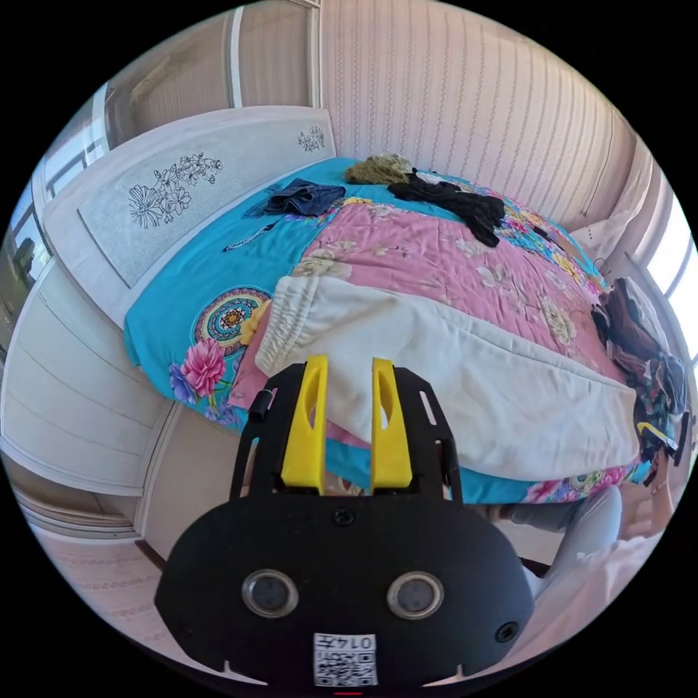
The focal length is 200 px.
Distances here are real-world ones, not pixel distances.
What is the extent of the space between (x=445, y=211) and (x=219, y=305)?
0.95 meters

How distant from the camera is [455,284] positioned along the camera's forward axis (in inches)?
18.14

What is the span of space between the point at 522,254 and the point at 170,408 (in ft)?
6.03

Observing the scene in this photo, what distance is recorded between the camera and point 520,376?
12.22 inches

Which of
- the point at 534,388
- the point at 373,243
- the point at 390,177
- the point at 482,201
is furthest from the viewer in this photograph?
the point at 390,177

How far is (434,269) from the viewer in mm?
484

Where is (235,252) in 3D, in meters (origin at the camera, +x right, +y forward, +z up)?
(-0.363, 0.534, 0.326)

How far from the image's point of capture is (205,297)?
43.5 centimetres

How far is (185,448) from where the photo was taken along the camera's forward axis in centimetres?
77.3

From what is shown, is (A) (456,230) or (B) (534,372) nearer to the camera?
(B) (534,372)

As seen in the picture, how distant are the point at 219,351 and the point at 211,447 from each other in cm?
72.4

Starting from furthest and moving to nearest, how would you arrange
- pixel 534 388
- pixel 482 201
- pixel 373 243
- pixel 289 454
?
pixel 482 201
pixel 373 243
pixel 534 388
pixel 289 454

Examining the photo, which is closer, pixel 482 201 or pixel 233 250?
pixel 233 250

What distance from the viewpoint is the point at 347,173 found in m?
0.89

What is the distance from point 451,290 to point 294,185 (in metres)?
0.80

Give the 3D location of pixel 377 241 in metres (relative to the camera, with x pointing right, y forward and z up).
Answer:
(0.077, 0.547, 0.341)

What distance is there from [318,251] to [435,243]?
1.190 feet

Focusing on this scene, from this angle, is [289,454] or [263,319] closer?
[289,454]

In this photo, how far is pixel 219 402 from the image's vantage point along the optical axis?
352 millimetres

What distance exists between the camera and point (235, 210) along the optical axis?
2.202 ft

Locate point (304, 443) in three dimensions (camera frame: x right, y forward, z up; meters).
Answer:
(-0.018, 0.071, -0.032)

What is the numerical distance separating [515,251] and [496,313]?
1.595ft

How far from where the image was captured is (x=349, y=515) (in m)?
0.05
